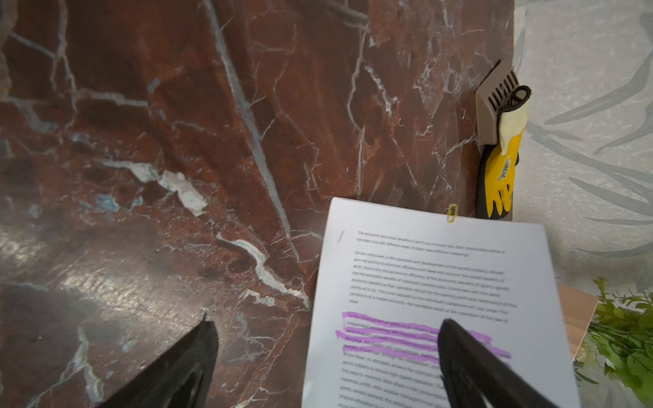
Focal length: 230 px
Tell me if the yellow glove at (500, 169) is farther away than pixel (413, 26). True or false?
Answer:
True
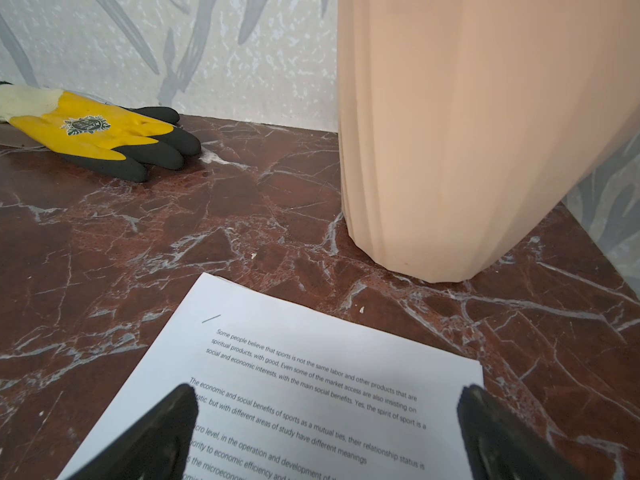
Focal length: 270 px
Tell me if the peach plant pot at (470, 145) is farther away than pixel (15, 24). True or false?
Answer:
False
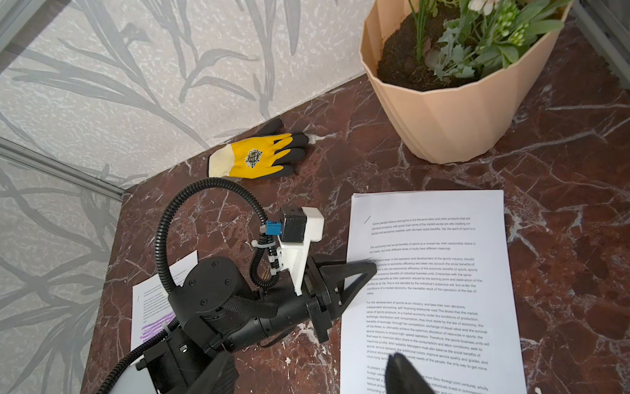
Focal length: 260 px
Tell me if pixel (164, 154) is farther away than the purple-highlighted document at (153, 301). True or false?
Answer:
True
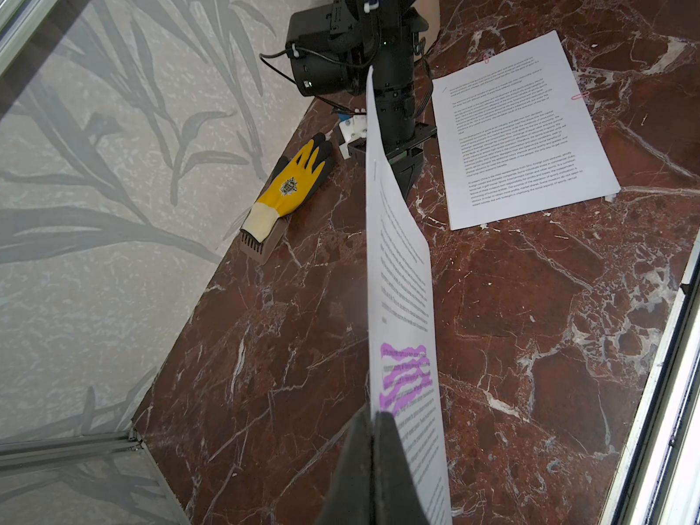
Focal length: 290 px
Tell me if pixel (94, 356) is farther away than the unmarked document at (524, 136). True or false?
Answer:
True
